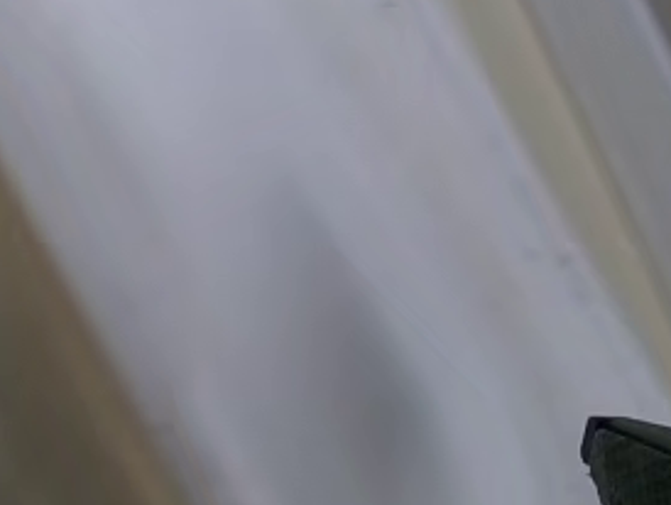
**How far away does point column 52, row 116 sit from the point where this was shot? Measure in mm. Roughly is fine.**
About 140 millimetres.

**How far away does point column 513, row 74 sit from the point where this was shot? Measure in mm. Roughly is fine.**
About 209 millimetres.

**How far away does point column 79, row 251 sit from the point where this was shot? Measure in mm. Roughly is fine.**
About 132 millimetres.

